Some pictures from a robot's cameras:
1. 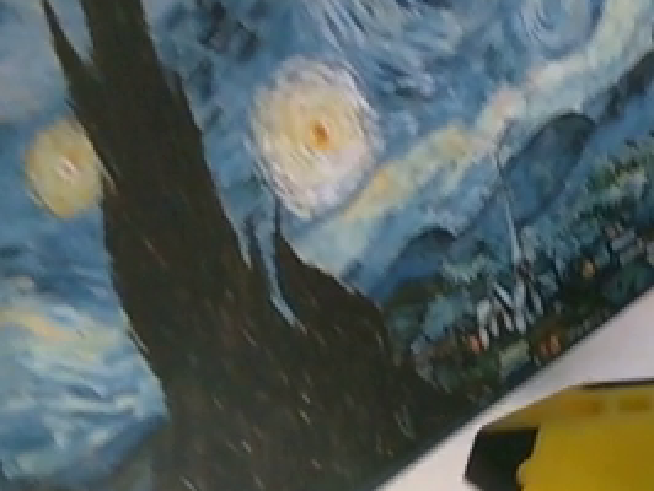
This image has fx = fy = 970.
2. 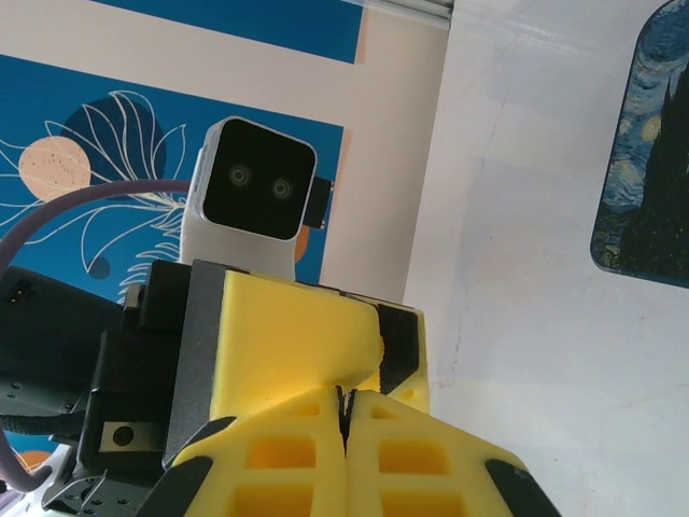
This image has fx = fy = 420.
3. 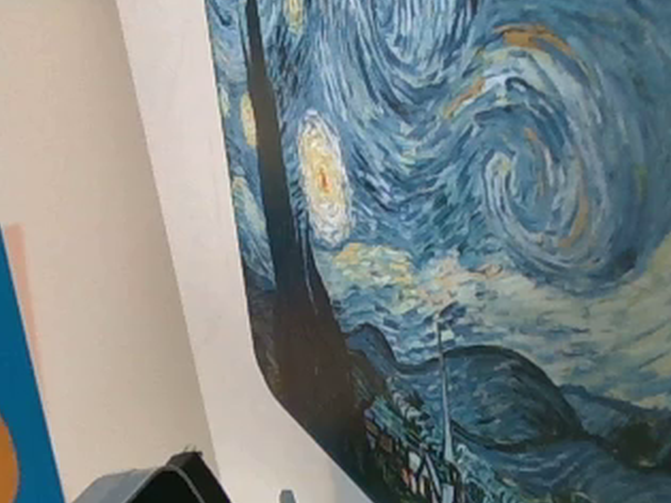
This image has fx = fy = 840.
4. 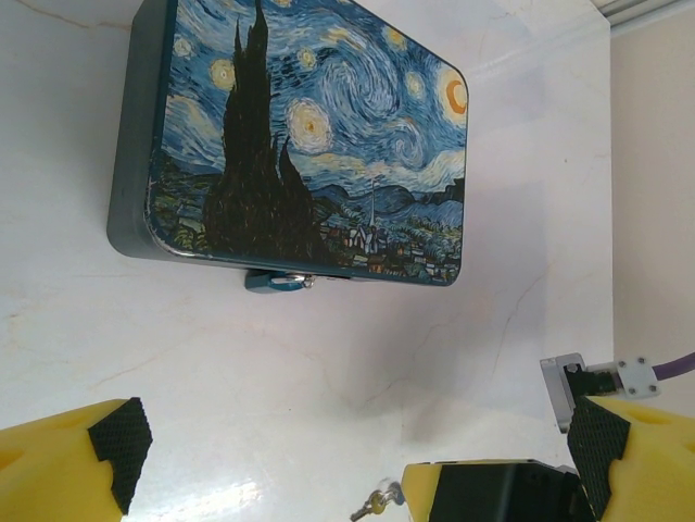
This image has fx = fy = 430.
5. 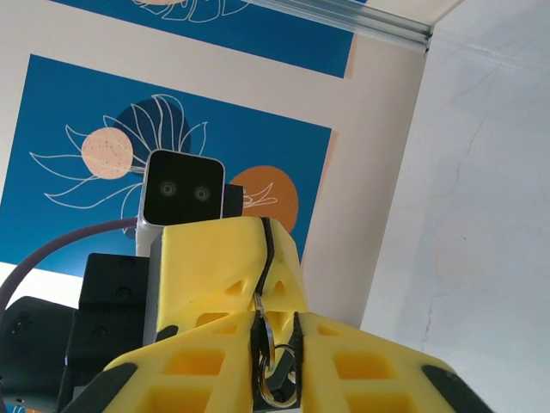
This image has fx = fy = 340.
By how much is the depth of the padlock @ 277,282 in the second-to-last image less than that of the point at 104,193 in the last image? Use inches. 17.7 inches
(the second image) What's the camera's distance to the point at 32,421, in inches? 7.9 inches
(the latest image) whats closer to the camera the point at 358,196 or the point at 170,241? the point at 170,241
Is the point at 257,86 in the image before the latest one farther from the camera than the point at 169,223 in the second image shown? nope
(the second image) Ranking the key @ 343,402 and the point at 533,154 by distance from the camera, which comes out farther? the point at 533,154
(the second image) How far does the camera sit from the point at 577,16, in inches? 14.5 inches
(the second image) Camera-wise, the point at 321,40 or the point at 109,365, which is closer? the point at 109,365
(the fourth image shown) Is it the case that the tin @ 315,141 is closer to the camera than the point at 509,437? yep
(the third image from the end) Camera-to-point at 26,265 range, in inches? 28.9 inches
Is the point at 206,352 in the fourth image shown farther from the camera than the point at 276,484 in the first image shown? yep
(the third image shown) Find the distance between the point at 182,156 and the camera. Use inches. 23.2 inches
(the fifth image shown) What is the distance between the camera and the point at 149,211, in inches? 6.8 inches
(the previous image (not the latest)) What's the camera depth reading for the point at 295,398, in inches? 10.2 inches
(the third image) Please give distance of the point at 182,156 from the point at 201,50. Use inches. 4.6 inches
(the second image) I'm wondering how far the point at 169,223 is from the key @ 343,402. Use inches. 26.2 inches
